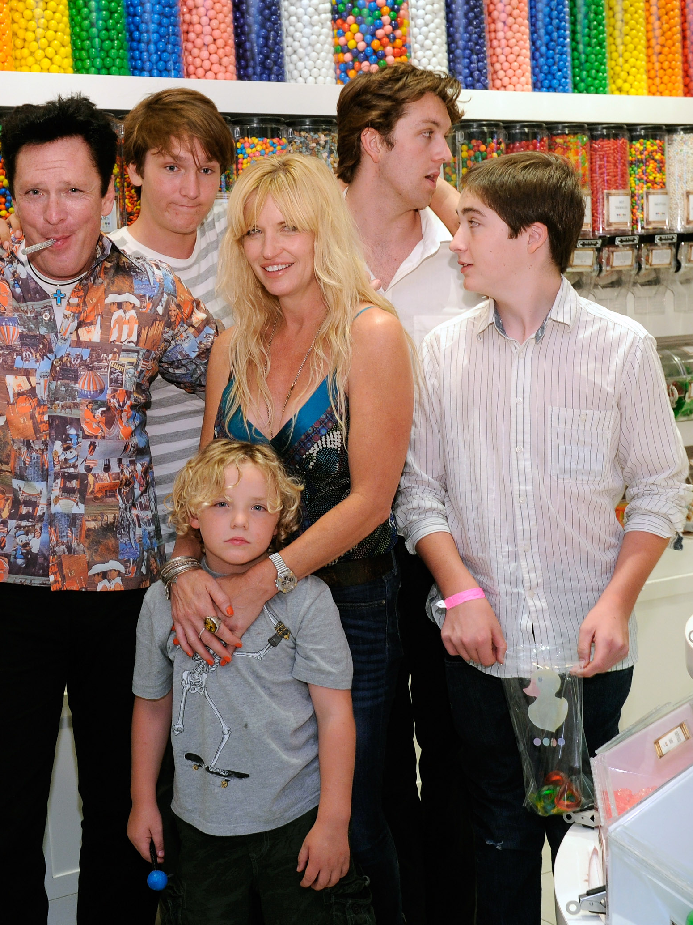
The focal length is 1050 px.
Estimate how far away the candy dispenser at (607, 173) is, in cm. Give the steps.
Endpoints: (607, 124), (612, 234)
Real size: about 34.1 cm
Size in pixels = sqrt((612 - 607)^2 + (234 - 124)^2) = 110 px
Distance from the camera = focal length * real size / size in pixels = 1050 * 34.1 / 110 = 325.5 cm
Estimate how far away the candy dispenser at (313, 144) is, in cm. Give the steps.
Endpoints: (334, 118), (334, 172)
Real size: about 14.9 cm
Size in pixels = 172 - 118 = 54 px
Distance from the camera = focal length * real size / size in pixels = 1050 * 14.9 / 54 = 289.7 cm
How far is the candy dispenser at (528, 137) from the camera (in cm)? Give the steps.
Endpoints: (504, 137), (548, 137)
Real size: about 13.3 cm
Size in pixels = 548 - 504 = 44 px
Distance from the camera = focal length * real size / size in pixels = 1050 * 13.3 / 44 = 317.4 cm
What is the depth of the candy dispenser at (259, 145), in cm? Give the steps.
Endpoints: (235, 119), (235, 179)
Real size: about 16.0 cm
Size in pixels = 179 - 119 = 60 px
Distance from the camera = focal length * real size / size in pixels = 1050 * 16.0 / 60 = 280.0 cm
